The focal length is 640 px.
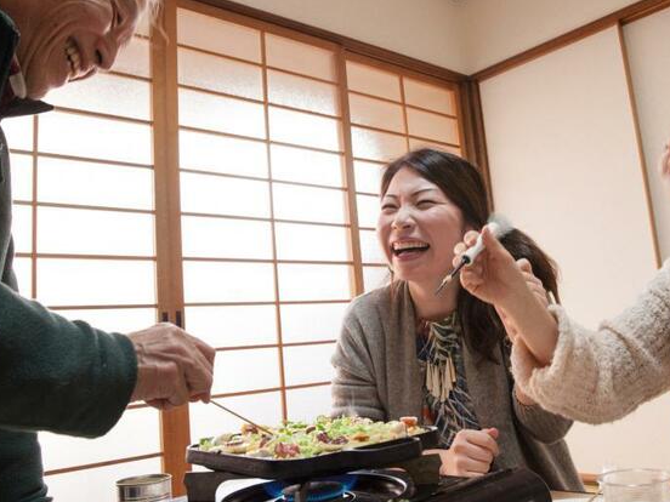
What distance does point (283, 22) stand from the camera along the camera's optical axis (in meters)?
3.95

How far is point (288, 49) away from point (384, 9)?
0.96 meters

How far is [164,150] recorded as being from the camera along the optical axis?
11.2 feet

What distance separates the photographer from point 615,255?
13.3ft

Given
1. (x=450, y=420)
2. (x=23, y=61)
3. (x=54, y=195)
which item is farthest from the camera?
(x=54, y=195)

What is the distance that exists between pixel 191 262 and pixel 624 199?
272 cm

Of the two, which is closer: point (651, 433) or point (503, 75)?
point (651, 433)

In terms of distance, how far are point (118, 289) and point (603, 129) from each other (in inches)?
124

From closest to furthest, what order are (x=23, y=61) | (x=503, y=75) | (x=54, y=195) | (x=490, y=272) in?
(x=23, y=61) → (x=490, y=272) → (x=54, y=195) → (x=503, y=75)

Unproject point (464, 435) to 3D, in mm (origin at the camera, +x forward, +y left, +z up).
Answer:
(1411, -288, -410)

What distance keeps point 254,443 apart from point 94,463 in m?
2.23

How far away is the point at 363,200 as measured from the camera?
14.3 feet

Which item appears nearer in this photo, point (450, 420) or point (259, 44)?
point (450, 420)

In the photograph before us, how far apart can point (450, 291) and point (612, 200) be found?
2598mm

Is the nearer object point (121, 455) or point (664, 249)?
point (121, 455)

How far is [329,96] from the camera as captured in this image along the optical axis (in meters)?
4.23

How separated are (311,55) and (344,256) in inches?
52.6

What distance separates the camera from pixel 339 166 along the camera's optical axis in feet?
13.8

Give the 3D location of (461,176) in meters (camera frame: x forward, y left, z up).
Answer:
(2.08, -0.42, 0.25)

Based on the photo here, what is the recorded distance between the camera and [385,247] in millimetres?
2074

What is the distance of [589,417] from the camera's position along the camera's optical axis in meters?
1.42

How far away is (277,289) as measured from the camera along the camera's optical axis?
12.3ft

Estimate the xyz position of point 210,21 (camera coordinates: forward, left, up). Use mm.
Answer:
(3714, 715, 1331)
